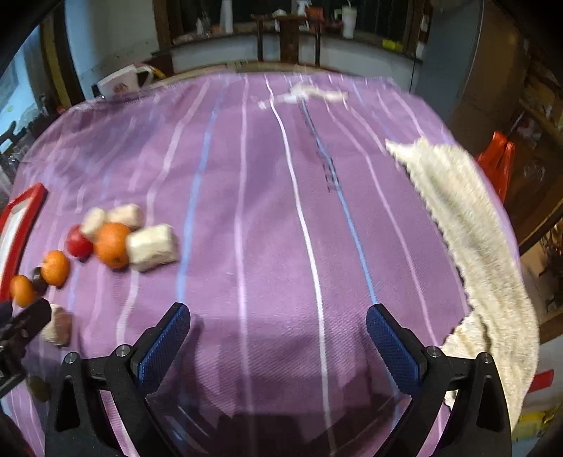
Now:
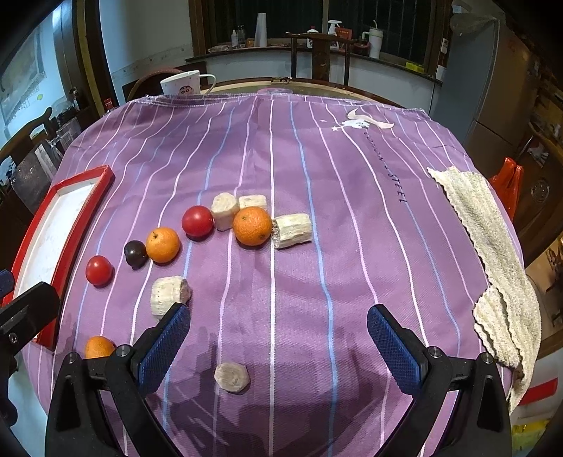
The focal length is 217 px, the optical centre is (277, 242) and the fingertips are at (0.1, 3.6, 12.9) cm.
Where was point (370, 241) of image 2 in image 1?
[258, 257]
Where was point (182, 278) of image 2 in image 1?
[57, 307]
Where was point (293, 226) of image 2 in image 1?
[142, 245]
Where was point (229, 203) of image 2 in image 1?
[98, 219]
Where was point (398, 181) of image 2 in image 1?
[330, 161]
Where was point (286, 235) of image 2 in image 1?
[138, 257]
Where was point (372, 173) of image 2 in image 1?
[286, 153]
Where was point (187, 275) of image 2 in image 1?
[70, 301]
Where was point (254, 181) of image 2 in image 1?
[142, 185]
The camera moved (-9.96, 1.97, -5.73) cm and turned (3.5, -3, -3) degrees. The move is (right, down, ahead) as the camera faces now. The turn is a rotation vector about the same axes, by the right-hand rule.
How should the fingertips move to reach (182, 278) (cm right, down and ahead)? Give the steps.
Same point in image 1: (57, 307)
Lens distortion: too large to triangulate
Estimated depth ≈ 15.8 cm
Right of the camera ≈ -7.6 cm
Down from the camera ≈ 2.9 cm
From the fingertips = (right, down, depth) − fingertips = (-7.6, 2.9, 15.8) − (0.1, 3.6, 12.9) = (-7.7, -0.7, 2.9) cm
Would closing now pinch that exact spot? no
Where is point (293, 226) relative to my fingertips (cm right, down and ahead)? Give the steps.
Same point in image 1: (142, 245)
Lens distortion: too large to triangulate
Estimated depth ≈ 19.1 cm
Right of the camera = (x − centre x) × depth ÷ focal length = (293 − 277) × 19.1 ÷ 217 = 1.4 cm
Down from the camera = (y − centre y) × depth ÷ focal length = (226 − 242) × 19.1 ÷ 217 = -1.4 cm
From the fingertips = (right, down, depth) − fingertips = (1.4, -1.4, 19.1) − (0.1, 3.6, 12.9) = (1.3, -5.0, 6.2) cm
Would closing now pinch that exact spot? no
